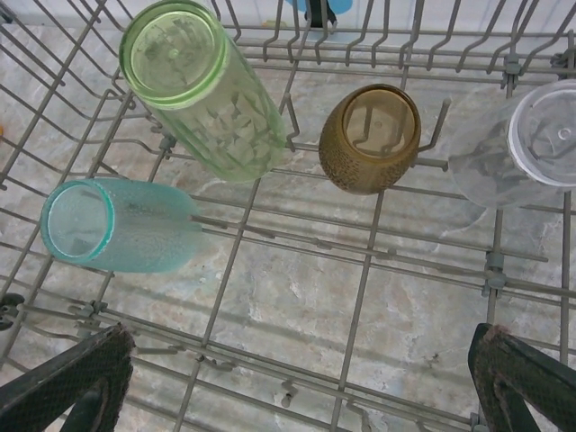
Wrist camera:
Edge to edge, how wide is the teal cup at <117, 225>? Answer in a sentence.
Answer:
The estimated width of the teal cup at <117, 225> is 6.3 cm.
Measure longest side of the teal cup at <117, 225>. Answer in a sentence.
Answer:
In the real world, the longest dimension of the teal cup at <117, 225> is about 11.7 cm.
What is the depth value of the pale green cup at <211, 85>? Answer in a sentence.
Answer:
Judging by eye, the pale green cup at <211, 85> is 19.1 cm from the camera.
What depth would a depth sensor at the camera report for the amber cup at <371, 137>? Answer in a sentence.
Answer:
Along the camera's viewing axis, the amber cup at <371, 137> is 21.3 cm out.
